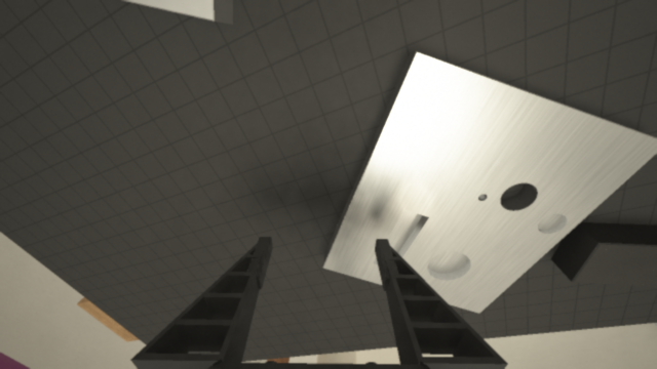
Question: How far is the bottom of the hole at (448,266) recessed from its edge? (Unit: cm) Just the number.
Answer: 0.7

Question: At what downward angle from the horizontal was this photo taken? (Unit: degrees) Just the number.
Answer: 60

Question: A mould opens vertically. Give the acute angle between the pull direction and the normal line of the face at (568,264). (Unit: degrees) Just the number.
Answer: 90

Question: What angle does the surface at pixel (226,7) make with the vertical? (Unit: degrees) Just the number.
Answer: 0

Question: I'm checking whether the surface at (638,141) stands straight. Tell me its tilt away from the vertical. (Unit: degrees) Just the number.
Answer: 90

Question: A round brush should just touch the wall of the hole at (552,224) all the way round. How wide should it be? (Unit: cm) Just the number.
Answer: 1.7

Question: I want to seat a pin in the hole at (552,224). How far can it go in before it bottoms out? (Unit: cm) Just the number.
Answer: 0.4

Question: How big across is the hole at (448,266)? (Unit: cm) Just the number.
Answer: 3.2

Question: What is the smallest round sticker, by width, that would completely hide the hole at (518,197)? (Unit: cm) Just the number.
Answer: 2.1

